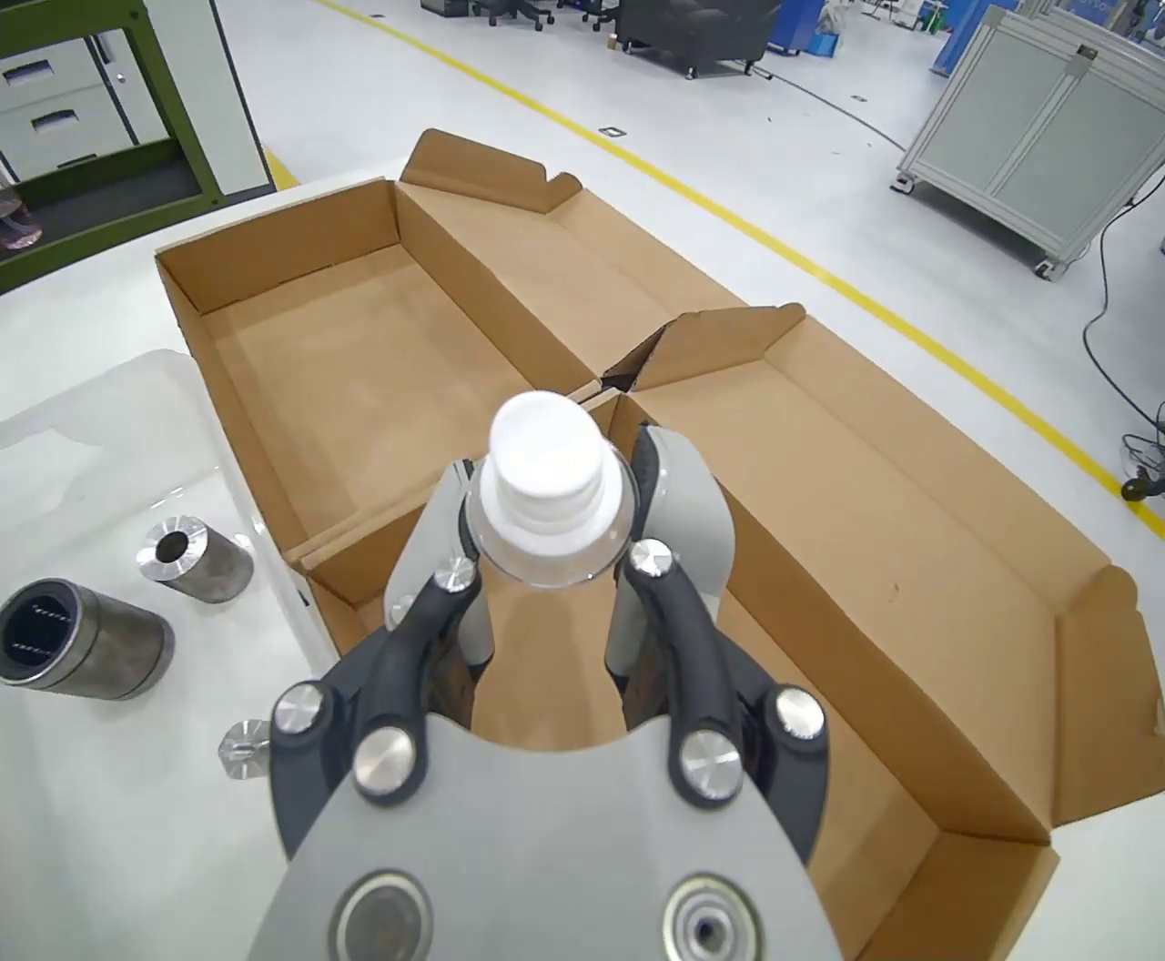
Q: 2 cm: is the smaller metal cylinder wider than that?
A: yep
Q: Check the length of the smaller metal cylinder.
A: about 6.1 cm
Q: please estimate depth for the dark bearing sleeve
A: about 19.4 cm
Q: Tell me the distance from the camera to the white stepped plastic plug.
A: about 8.4 cm
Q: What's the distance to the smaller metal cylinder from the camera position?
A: about 23.3 cm
